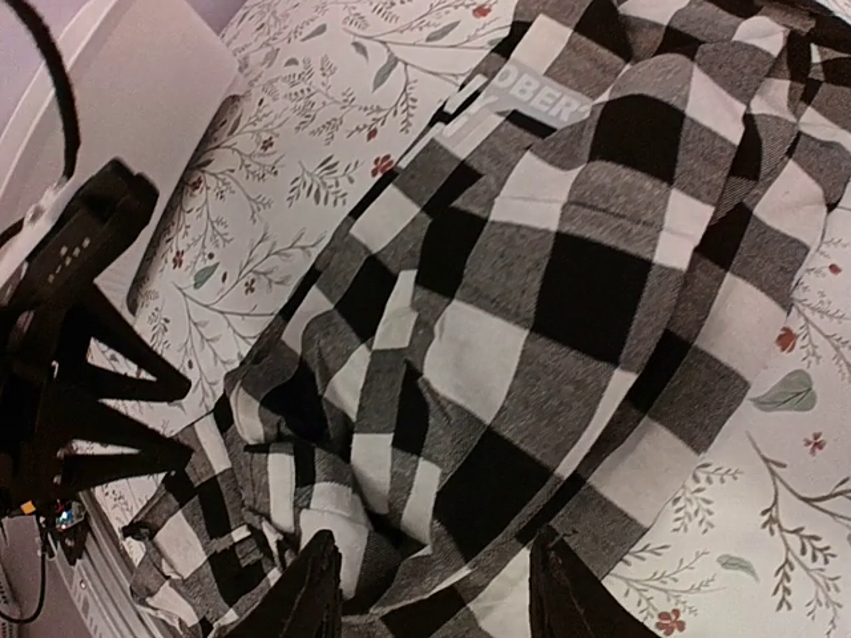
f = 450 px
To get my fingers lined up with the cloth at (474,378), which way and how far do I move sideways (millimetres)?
Right: 17 millimetres
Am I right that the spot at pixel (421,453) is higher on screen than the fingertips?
Yes
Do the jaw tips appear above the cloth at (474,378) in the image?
No
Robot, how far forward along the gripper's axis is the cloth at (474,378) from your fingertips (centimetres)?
8.6 centimetres
